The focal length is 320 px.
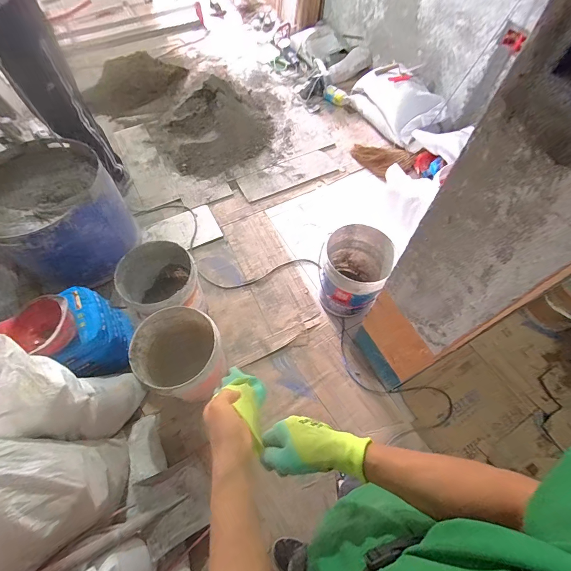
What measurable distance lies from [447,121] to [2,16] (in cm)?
219.4

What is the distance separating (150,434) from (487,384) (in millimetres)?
1358

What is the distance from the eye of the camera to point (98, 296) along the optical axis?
125.1cm

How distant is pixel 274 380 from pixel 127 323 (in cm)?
71.9

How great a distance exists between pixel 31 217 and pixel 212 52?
1877 mm

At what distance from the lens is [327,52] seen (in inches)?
85.77

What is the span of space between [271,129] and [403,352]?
1642mm

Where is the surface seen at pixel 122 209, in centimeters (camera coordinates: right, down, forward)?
(-77.5, -36.2, 151.1)

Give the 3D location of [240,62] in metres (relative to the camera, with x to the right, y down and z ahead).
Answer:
(-0.328, -1.629, 2.326)

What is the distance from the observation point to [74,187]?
1370 millimetres

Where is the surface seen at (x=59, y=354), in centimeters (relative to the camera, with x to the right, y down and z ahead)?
(-75.0, 22.9, 105.9)

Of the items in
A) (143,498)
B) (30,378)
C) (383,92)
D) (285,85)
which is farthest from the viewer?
(285,85)

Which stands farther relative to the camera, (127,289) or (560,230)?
(127,289)

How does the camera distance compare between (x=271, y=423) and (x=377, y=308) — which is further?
(x=271, y=423)

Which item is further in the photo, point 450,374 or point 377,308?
point 450,374

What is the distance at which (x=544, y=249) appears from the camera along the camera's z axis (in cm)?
51.0

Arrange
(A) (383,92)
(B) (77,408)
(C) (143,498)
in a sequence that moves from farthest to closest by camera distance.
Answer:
(A) (383,92)
(C) (143,498)
(B) (77,408)

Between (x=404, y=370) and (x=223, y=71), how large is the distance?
2336 millimetres

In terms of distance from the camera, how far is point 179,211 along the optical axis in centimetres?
176.5

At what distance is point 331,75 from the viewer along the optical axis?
2207 mm

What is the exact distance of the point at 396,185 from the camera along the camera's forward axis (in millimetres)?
1127

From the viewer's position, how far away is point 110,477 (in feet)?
3.161

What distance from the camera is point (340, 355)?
1.405m
